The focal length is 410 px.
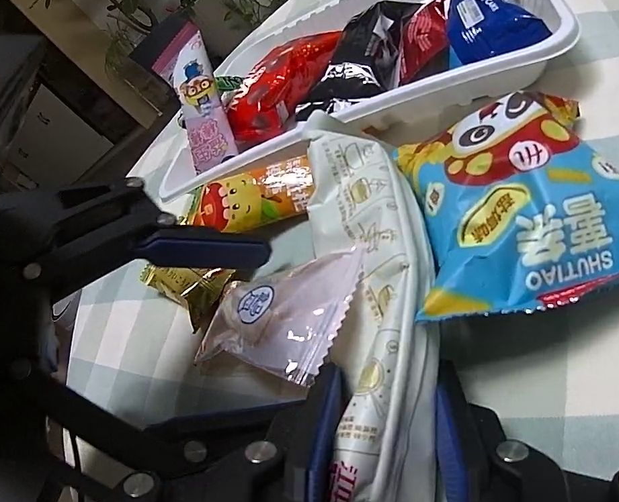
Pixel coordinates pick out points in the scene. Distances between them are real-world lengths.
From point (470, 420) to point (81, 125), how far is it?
3.74 meters

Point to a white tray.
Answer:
(557, 56)

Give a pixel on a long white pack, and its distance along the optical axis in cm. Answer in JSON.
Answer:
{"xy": [382, 343], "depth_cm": 10.1}

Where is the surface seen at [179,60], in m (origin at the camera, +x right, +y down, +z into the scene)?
(-0.096, -0.133, 0.260)

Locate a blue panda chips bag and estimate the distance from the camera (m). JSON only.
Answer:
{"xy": [537, 222], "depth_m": 0.092}

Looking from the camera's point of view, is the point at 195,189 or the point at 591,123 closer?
the point at 591,123

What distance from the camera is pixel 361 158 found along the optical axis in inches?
5.63

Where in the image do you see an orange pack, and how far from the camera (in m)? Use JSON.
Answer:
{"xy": [255, 198], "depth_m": 0.204}

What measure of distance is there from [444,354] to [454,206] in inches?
1.85

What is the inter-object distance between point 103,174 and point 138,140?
0.47 meters

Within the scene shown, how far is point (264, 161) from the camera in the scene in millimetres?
216

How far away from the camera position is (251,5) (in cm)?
193.5

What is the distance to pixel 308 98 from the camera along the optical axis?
0.22 metres

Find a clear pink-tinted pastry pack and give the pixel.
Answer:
[281,319]

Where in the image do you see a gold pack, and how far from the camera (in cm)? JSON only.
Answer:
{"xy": [184, 286], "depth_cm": 21.5}

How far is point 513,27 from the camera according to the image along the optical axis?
14.9 cm

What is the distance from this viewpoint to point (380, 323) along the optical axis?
0.11 meters

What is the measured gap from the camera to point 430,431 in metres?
0.09

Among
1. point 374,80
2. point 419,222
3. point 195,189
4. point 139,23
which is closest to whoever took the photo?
point 419,222

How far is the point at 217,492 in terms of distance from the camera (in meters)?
0.07

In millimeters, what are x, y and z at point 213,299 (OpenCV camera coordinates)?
(-50, 24, 206)

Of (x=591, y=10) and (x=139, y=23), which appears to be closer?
(x=591, y=10)

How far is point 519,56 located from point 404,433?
0.14m
